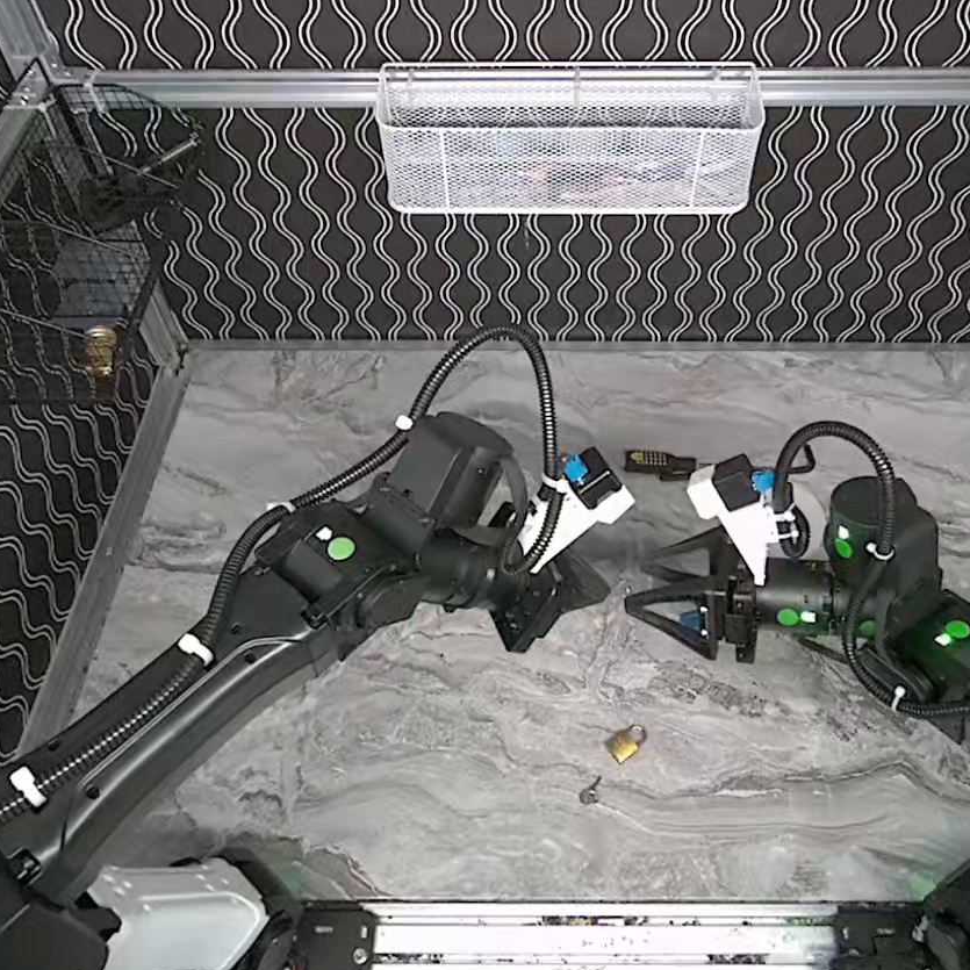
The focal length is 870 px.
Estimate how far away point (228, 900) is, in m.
0.615
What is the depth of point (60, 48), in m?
0.930
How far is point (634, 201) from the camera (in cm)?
92.2
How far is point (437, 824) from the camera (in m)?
0.831
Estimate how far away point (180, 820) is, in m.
0.832
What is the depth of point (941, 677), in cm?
56.2
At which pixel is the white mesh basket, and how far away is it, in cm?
(539, 138), 129.1 cm
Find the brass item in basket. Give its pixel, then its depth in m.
(99, 338), 0.824 m
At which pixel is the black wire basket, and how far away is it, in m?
(44, 272), 0.951 m
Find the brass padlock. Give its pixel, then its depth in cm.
(624, 745), 86.4 cm
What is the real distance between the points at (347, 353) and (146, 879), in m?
0.777
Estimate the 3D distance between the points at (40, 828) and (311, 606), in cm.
15.9
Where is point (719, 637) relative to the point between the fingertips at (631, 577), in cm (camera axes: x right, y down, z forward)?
5.9, 3.4, -6.6
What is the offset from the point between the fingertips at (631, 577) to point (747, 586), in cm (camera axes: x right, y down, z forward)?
7.7, -0.6, -7.7
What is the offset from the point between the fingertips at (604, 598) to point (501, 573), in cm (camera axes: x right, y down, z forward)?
-7.9, -3.5, -9.3
